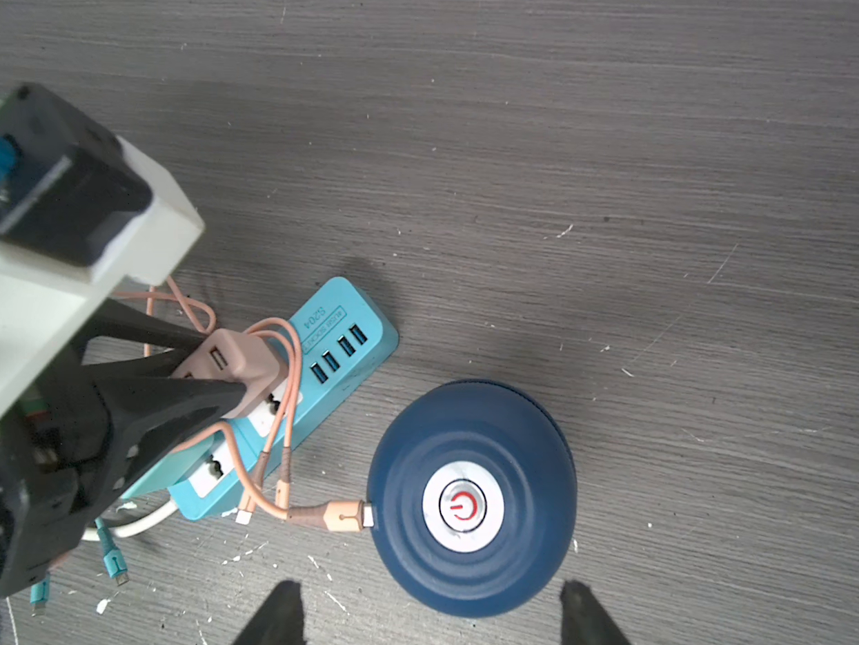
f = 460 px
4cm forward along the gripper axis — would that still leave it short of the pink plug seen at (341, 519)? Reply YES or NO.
YES
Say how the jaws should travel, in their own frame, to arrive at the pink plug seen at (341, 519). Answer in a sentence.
Using the gripper's own axes, the move from the fingertips to the pink plug seen at (341, 519) is 4.3cm left, 4.8cm down and 6.6cm forward.
